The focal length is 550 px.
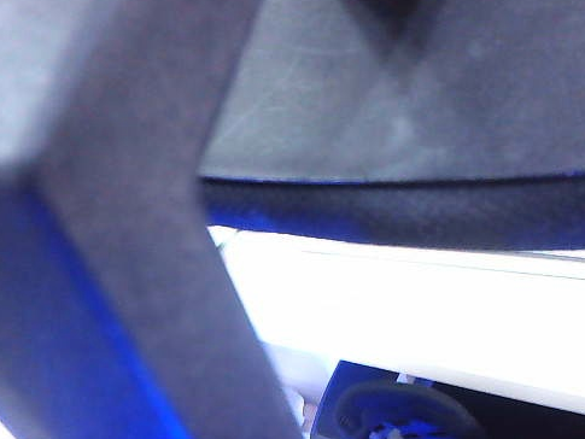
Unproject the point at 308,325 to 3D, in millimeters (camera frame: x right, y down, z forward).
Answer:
(22, 145, 749)

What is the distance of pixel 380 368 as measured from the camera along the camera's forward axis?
67.8 centimetres

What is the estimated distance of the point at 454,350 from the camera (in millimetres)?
615

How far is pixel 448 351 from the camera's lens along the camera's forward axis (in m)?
0.62

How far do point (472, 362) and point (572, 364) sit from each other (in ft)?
0.33

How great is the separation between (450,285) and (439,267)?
4.9cm

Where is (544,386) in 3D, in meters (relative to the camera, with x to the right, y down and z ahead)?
(0.250, 0.166, 0.529)

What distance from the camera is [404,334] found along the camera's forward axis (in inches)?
26.21

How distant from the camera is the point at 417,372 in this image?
0.62m

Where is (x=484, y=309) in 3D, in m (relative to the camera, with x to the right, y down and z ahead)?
(0.236, 0.111, 0.661)

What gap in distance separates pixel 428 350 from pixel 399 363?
3.7 cm

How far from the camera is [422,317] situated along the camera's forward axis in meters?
0.68

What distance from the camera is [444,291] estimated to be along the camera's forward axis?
71.6 cm

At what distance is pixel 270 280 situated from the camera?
885 mm

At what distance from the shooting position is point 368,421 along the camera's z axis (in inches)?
25.19
